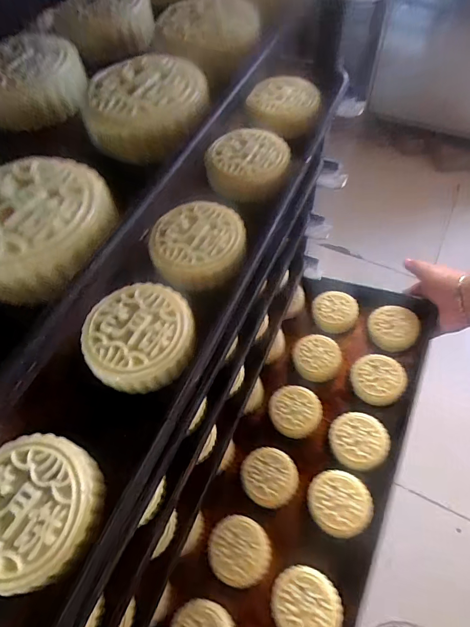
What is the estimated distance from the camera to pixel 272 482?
0.491 meters

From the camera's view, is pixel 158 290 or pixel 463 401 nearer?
pixel 158 290

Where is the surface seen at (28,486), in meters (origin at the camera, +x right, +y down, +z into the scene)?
(-0.105, 0.088, 0.194)

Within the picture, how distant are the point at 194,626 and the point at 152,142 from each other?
49.2 centimetres

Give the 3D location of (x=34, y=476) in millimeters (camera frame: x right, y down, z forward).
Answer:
(-103, 84, 196)

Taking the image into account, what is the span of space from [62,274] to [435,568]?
99.8 centimetres

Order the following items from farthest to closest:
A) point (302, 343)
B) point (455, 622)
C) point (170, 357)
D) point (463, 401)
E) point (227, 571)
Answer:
1. point (463, 401)
2. point (455, 622)
3. point (302, 343)
4. point (227, 571)
5. point (170, 357)

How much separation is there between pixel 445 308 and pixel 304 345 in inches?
8.10

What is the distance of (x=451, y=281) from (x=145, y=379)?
44.4 centimetres

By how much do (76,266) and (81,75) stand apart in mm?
168

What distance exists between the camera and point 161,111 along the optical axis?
199 millimetres

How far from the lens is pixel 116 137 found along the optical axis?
20.4 cm

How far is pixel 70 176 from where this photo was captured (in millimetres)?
172

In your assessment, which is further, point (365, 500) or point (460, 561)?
point (460, 561)

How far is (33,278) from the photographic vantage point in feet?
0.508

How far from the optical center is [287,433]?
53.5 cm

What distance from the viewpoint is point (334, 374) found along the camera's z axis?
57.2 cm

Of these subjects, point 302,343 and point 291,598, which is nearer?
point 291,598

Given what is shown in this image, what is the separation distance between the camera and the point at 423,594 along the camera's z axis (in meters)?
0.798

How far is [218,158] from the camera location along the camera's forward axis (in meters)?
0.324

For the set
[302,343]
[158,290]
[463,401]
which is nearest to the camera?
[158,290]

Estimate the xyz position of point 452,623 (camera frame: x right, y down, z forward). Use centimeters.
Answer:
(43.7, 62.2, 76.6)

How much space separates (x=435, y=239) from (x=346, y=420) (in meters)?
1.295
